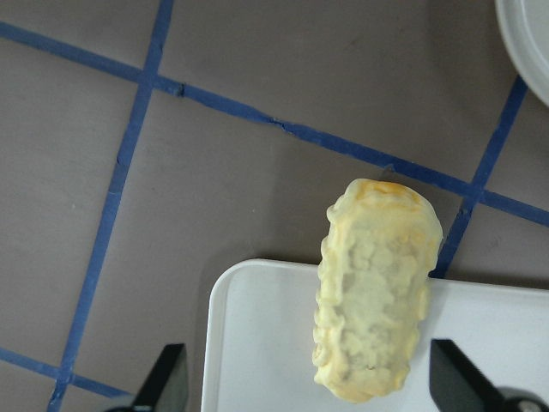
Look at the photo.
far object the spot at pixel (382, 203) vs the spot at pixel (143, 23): spot at pixel (143, 23)
